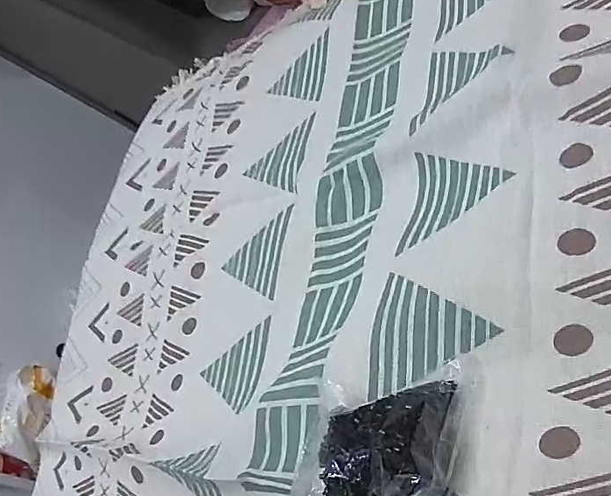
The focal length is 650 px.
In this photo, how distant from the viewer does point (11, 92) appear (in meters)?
1.583

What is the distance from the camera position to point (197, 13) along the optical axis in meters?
0.820

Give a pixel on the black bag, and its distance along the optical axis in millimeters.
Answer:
[389, 444], 260 millimeters

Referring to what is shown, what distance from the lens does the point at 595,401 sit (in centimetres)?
24.5

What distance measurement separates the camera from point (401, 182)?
38.8 cm

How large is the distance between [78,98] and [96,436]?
1.378 meters

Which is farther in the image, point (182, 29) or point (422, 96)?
point (182, 29)

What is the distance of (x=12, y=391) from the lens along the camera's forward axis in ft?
4.332

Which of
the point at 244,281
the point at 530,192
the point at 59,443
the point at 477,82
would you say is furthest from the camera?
the point at 59,443

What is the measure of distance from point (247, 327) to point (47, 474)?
323 mm

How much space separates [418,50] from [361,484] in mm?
293

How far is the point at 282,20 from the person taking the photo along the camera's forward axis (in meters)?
0.611

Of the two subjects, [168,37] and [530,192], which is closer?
[530,192]

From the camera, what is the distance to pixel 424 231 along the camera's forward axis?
1.153 ft

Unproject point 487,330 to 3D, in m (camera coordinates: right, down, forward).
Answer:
(0.084, 0.037, 0.294)

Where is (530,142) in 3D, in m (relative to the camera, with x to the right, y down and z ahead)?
(0.114, -0.057, 0.320)

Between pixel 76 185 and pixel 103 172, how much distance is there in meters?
0.092

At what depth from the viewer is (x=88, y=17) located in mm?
766
